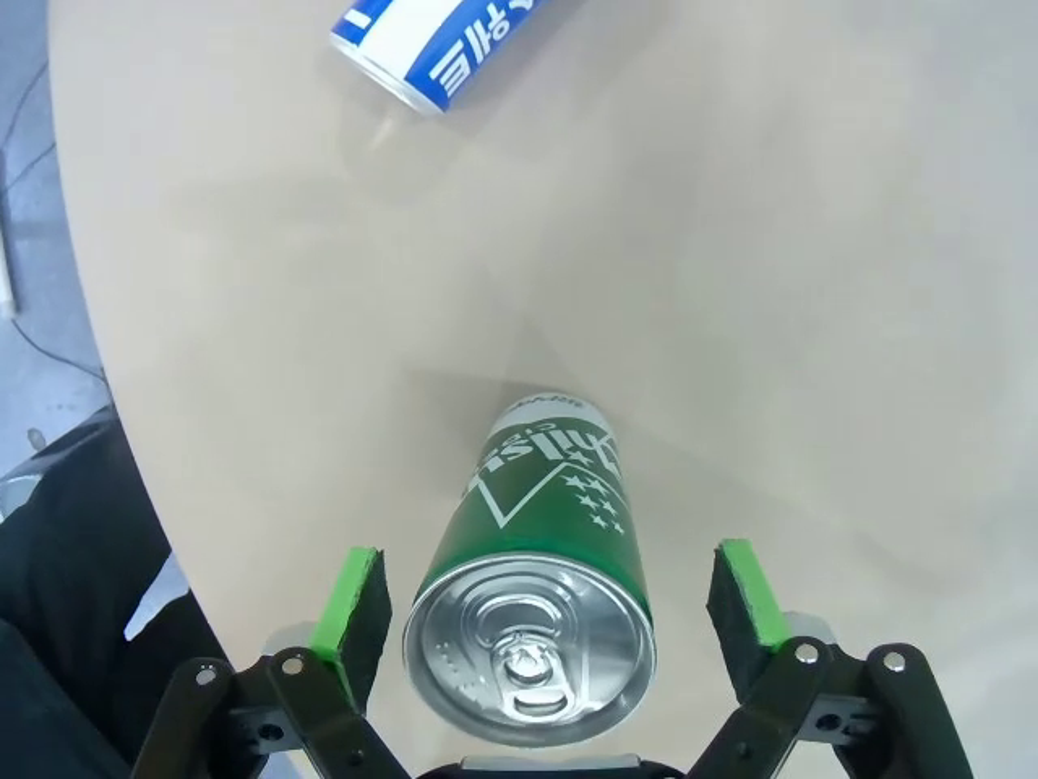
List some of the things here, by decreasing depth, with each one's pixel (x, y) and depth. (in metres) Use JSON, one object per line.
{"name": "blue and white can", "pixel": [424, 52], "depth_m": 0.161}
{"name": "green soda can", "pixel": [529, 624], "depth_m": 0.111}

